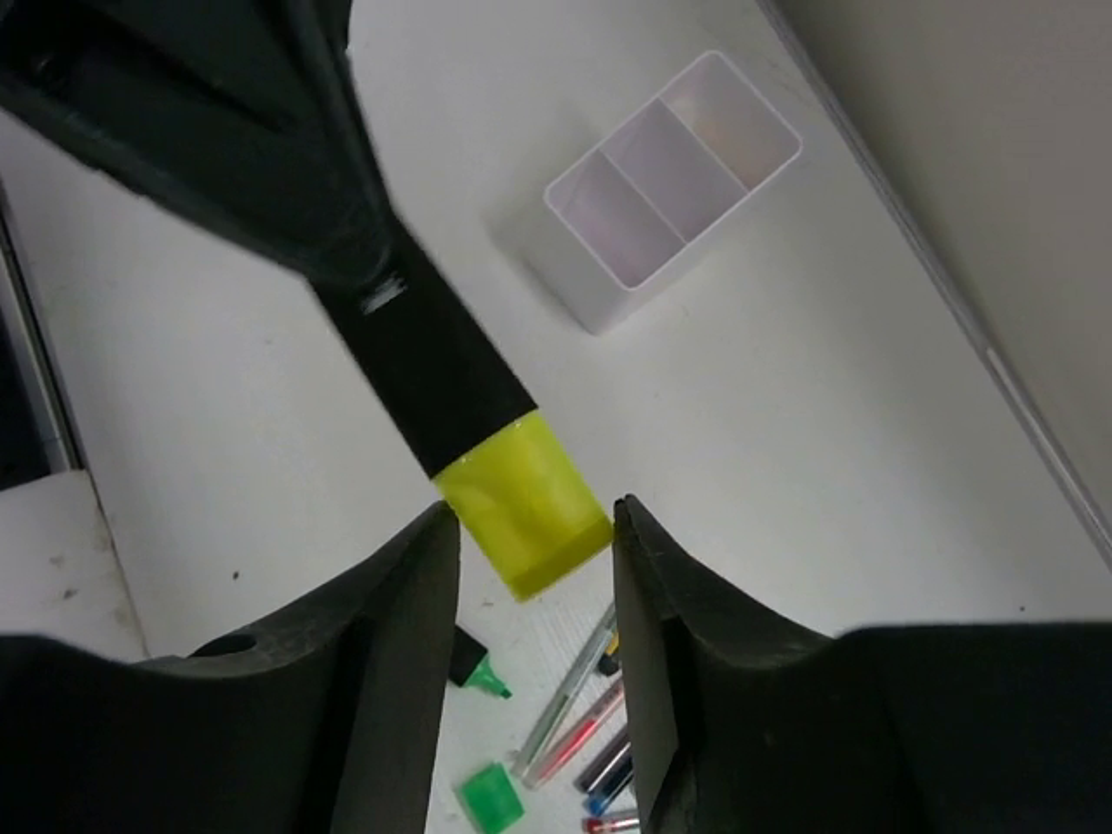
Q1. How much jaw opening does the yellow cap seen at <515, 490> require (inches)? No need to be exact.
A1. 1 inch.

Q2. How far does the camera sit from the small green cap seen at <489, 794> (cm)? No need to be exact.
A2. 39 centimetres.

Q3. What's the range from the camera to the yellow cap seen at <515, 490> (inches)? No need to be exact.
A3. 5 inches.

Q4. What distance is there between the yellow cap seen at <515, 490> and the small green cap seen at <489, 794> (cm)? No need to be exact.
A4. 32 centimetres.

